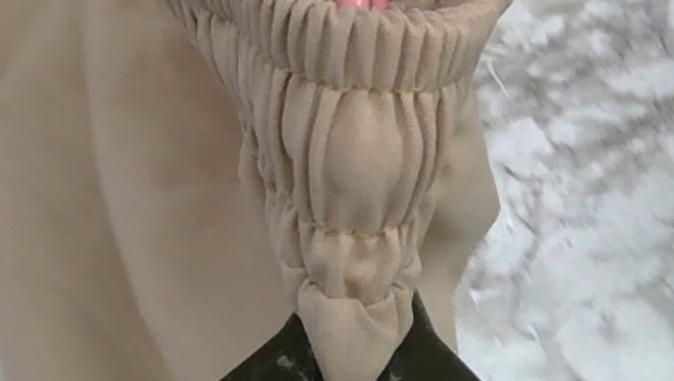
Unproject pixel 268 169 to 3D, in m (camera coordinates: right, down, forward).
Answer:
(-0.009, -0.003, 0.096)

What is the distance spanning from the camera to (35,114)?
33.3 cm

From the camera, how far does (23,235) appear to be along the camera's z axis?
0.327m

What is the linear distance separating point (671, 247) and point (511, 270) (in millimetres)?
119

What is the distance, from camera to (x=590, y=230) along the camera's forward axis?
43.8 centimetres

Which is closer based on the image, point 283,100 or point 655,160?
point 283,100

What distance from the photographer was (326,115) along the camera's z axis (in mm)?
86

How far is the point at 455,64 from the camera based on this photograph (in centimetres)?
8.9

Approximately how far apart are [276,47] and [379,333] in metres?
0.038

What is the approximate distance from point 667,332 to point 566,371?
79 millimetres

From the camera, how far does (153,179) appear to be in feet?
0.849

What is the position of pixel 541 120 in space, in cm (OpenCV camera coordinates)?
(12.6, -4.3, 44.7)

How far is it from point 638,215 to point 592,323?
80 mm

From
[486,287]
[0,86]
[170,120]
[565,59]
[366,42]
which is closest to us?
[366,42]

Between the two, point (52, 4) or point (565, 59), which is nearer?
point (52, 4)

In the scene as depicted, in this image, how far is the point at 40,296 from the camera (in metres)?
0.325

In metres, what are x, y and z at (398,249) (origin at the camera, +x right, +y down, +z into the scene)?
(0.008, 0.008, 0.094)

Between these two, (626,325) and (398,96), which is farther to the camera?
(626,325)

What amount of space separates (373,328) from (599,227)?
0.378 meters

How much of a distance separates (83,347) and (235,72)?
0.260 m

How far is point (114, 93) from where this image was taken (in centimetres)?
26.9

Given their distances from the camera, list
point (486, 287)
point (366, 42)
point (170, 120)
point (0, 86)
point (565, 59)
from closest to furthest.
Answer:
1. point (366, 42)
2. point (170, 120)
3. point (0, 86)
4. point (486, 287)
5. point (565, 59)

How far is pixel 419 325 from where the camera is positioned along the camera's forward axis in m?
0.108
